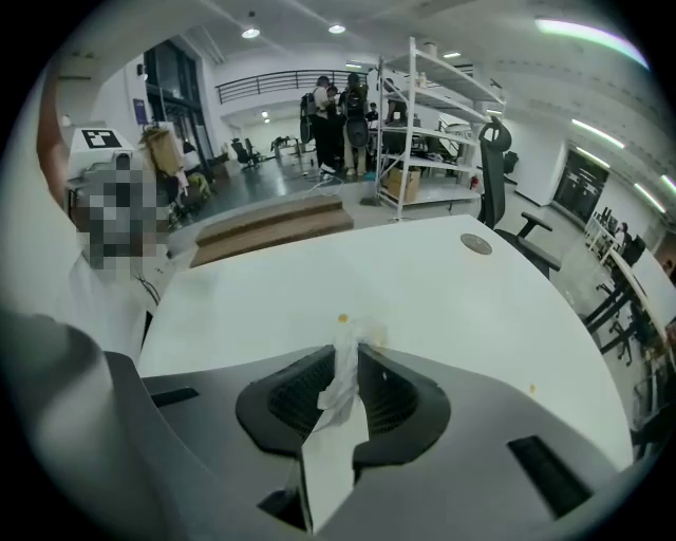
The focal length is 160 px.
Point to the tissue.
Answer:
(341, 397)

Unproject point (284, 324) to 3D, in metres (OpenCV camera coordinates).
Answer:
(-0.058, 0.053, 0.142)

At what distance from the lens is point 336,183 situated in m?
2.046

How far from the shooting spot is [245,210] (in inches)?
69.07

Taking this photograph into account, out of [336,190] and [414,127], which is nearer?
[414,127]

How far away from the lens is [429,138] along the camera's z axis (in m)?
2.025

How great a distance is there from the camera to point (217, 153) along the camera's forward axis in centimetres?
336.6

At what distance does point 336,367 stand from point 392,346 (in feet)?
0.172

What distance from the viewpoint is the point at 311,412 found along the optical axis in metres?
0.075

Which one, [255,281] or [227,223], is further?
[227,223]

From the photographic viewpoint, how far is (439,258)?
201 mm

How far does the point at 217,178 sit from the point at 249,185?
2.388 meters

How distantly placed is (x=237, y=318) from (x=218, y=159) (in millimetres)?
5740

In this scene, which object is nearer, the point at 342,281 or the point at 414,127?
the point at 342,281

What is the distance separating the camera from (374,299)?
0.160m

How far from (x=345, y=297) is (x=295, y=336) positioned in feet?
0.206

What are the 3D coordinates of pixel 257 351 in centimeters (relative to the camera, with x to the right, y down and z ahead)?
(-8.0, 7.4, 12.3)

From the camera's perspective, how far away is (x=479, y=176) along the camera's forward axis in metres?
2.187
